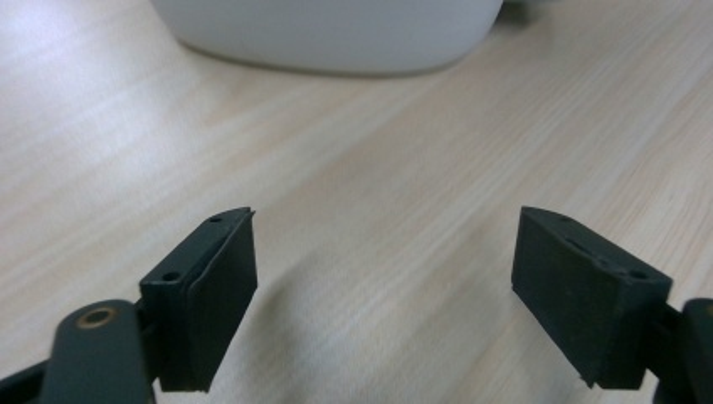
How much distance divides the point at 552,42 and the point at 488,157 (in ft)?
0.300

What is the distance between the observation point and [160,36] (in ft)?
0.639

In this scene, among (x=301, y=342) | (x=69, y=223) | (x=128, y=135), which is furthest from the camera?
(x=128, y=135)

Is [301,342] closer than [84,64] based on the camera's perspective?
Yes

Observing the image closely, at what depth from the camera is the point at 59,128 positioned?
0.157 meters

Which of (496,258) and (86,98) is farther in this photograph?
(86,98)

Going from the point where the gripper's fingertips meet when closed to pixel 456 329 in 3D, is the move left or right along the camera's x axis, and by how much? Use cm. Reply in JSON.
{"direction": "right", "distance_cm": 2.0}

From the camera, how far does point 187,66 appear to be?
0.180 m

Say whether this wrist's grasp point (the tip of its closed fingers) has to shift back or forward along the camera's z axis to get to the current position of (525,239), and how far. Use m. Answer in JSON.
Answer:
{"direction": "back", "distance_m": 0.025}

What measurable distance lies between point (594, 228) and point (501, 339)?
2.18 inches

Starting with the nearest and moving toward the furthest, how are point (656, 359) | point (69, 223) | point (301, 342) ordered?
point (656, 359) → point (301, 342) → point (69, 223)

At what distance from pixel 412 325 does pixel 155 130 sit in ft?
0.432

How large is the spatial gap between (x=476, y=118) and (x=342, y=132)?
58 mm

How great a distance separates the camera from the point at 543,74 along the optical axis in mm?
174

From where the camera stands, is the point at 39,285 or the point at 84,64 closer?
the point at 39,285

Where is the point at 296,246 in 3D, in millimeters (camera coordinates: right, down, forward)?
(-20, 15, 124)

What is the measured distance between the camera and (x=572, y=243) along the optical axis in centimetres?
7.4

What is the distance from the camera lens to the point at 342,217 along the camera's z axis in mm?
131

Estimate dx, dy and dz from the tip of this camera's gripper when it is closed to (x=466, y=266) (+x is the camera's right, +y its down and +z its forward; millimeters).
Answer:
(26, 14, 6)

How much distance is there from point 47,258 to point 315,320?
9.4 centimetres

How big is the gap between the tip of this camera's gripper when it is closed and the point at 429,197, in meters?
0.029

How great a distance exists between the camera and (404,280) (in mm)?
118

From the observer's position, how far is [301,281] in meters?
0.117

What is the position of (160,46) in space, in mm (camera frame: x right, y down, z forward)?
(-103, -82, 190)

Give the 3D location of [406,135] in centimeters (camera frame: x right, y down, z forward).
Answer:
(2.1, -2.8, 15.3)

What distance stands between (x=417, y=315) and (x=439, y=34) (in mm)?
119

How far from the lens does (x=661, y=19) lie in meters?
0.199
